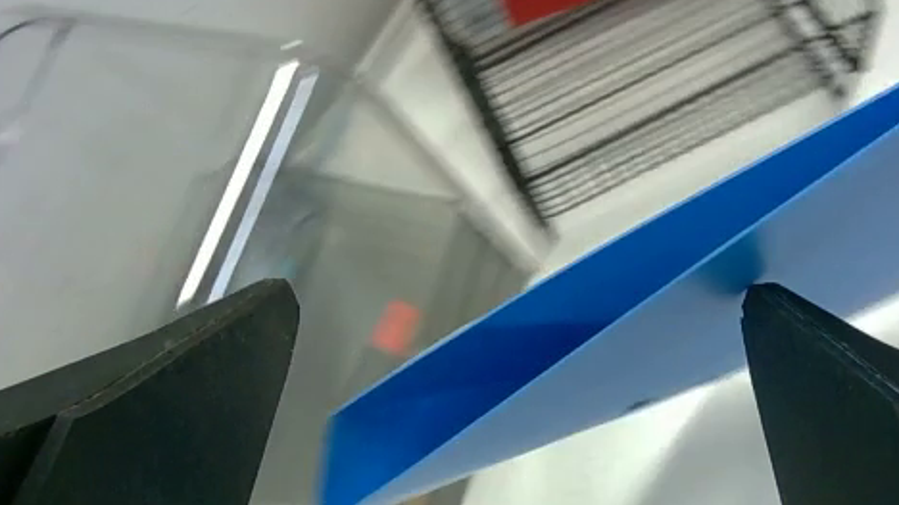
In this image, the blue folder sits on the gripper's right.
